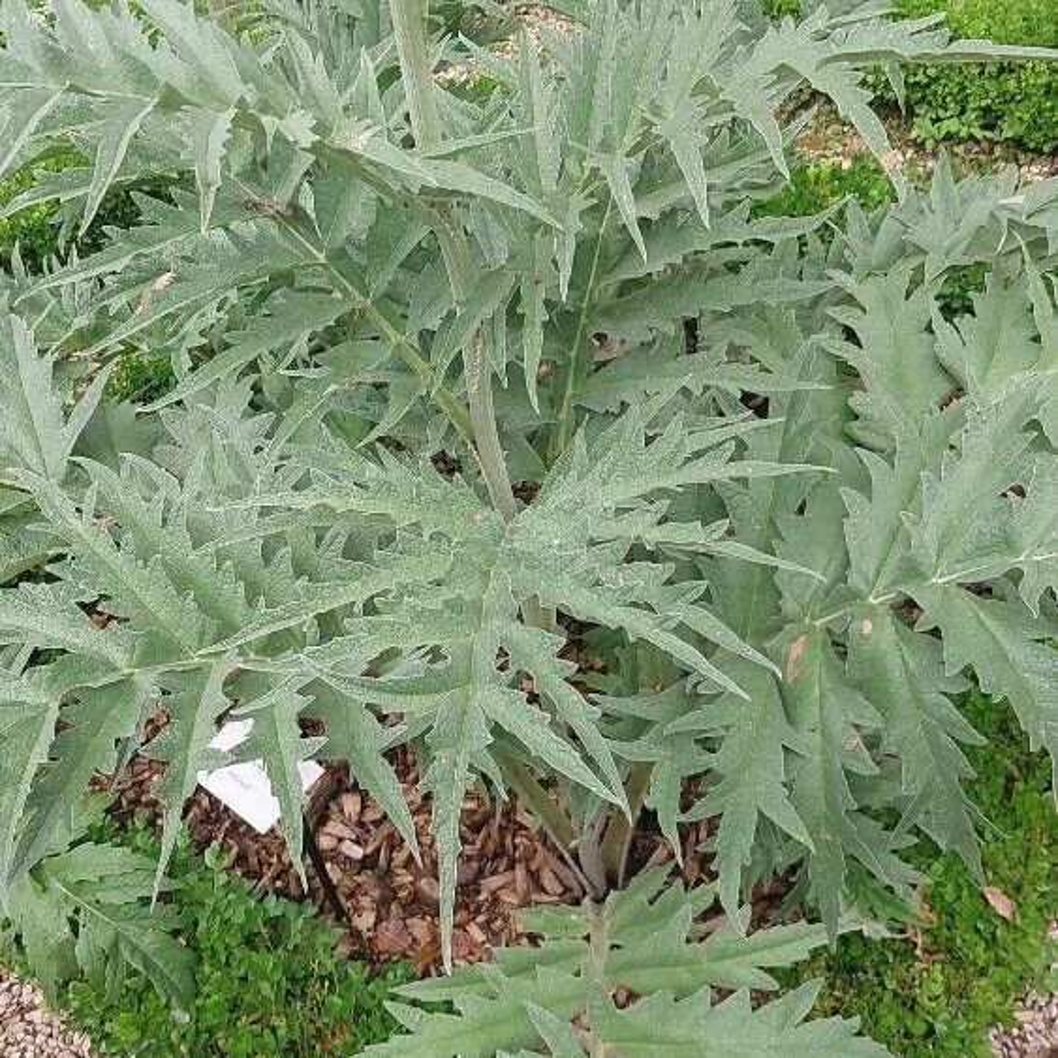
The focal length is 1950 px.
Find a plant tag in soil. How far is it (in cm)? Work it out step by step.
Pixel: (250, 780)
Endpoints: (211, 745), (279, 809)
Span in the image = √((279 − 211)² + (809 − 745)²) = 93 px
Actual span ≈ 7.0 cm
Depth = focal length × actual span ÷ span in the image = 1950 × 7.0 ÷ 93 = 146.8 cm
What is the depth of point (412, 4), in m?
1.053
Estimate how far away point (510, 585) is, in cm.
109.6
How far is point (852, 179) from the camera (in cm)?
199.4
